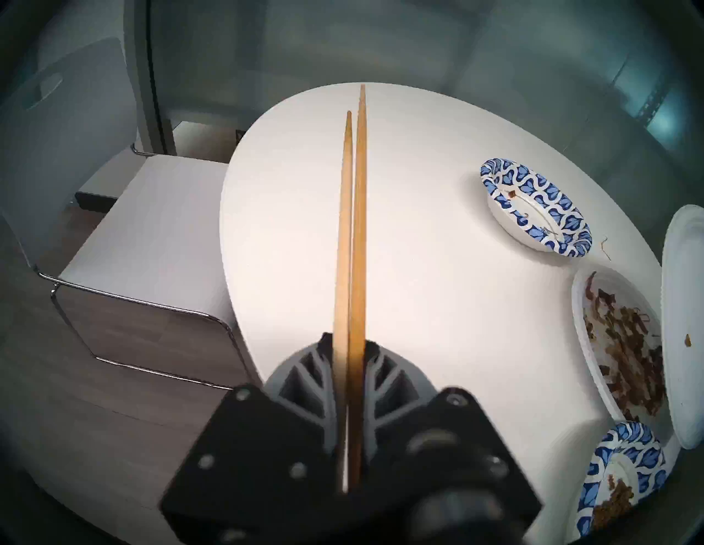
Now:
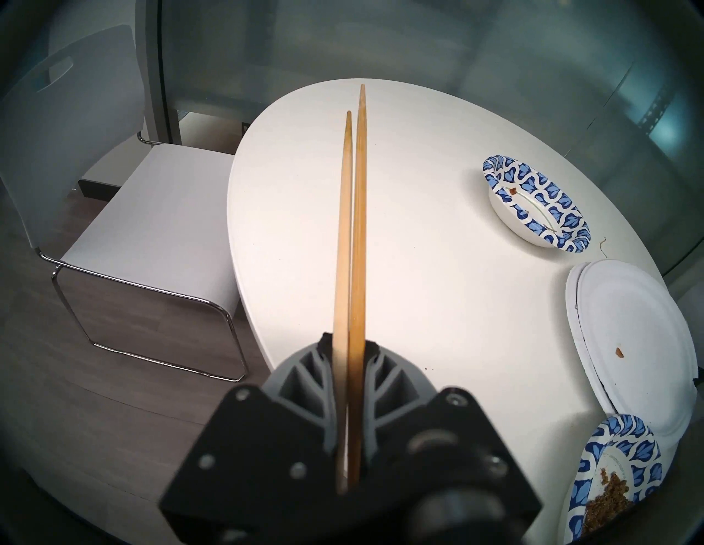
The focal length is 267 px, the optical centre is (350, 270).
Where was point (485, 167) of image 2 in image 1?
[483, 172]
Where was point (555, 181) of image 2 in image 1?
[554, 182]
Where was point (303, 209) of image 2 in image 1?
[298, 225]
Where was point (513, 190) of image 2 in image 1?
[512, 193]
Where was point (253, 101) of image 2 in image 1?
[246, 108]
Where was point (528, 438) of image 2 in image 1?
[532, 452]
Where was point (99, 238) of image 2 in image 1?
[96, 254]
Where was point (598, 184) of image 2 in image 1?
[597, 179]
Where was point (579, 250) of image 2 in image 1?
[581, 254]
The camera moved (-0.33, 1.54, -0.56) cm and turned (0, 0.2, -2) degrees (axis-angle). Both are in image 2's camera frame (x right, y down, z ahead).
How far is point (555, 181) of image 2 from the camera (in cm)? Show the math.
Match in image 1: (554, 182)
Lens distortion: too large to triangulate
Depth ~ 50.9 cm
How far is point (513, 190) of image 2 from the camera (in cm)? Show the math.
Match in image 1: (512, 193)
Lens distortion: too large to triangulate
Depth ~ 40.1 cm
